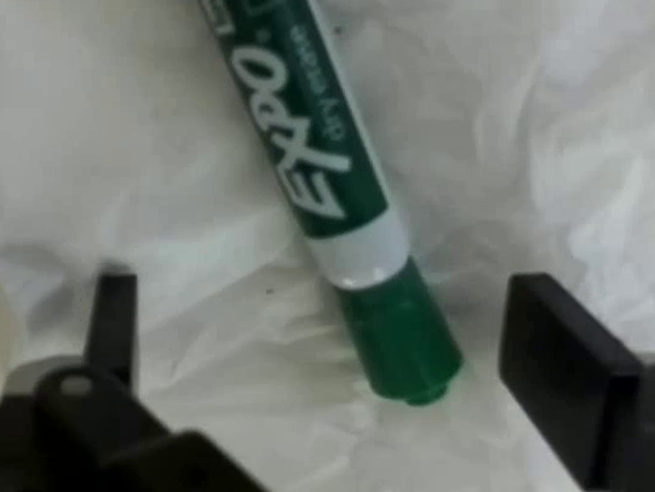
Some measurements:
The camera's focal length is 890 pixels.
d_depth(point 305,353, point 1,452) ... 72 mm
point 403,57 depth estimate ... 163 mm
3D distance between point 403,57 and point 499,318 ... 56 mm
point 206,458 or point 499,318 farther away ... point 499,318
